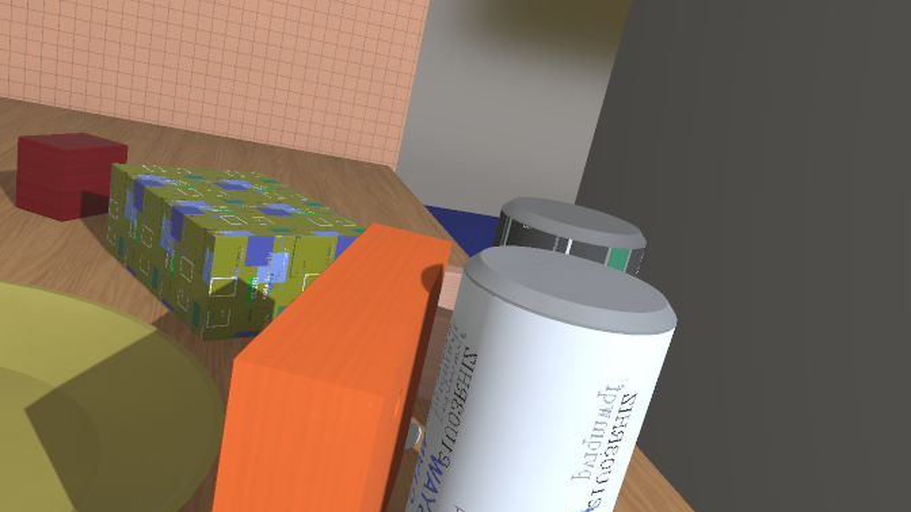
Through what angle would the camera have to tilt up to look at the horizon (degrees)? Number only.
14

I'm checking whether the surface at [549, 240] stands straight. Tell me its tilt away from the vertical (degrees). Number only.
1

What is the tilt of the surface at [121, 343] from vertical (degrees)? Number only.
58

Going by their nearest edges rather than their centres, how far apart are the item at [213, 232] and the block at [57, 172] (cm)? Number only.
6

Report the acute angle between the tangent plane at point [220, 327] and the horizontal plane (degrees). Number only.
90

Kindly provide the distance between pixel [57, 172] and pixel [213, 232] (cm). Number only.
22

